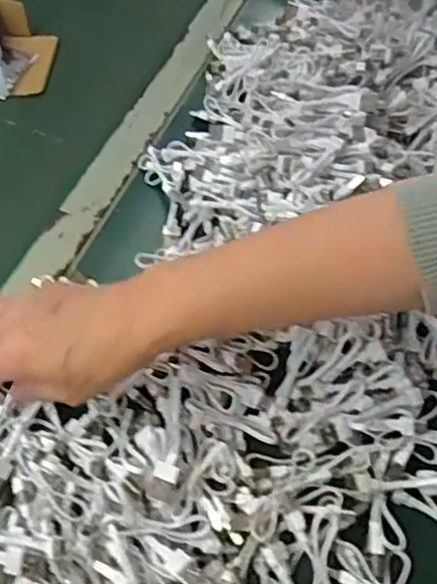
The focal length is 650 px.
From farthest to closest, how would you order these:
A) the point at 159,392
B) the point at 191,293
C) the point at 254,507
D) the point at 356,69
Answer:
1. the point at 356,69
2. the point at 159,392
3. the point at 254,507
4. the point at 191,293

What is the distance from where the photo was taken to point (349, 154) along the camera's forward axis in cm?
48.3

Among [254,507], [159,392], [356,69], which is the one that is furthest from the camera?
[356,69]

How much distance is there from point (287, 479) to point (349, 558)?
2.07 inches

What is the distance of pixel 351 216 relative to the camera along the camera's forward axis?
0.359 meters

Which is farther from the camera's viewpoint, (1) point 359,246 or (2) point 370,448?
(2) point 370,448

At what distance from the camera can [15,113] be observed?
62.5 cm

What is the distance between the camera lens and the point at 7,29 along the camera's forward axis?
664mm

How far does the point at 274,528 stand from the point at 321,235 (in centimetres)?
18.0

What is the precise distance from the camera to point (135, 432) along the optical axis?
1.432ft

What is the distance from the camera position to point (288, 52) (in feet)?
1.900

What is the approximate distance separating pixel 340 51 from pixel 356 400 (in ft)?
1.020

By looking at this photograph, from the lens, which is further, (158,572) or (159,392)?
(159,392)

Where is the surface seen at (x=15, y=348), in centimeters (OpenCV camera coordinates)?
(-11.9, 3.3, 37.6)

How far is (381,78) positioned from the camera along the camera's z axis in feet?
1.882

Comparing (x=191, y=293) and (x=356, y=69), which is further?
(x=356, y=69)

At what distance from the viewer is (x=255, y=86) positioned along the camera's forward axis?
57.6 cm

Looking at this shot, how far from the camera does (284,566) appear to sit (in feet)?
1.321

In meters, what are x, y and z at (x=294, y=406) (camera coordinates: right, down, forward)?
(0.049, 0.074, 0.450)

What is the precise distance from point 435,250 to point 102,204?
0.309m

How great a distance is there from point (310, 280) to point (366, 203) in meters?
0.052

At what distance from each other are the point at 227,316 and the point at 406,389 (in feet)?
0.521

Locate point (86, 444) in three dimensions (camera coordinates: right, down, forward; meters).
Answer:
(-0.085, 0.097, 0.426)
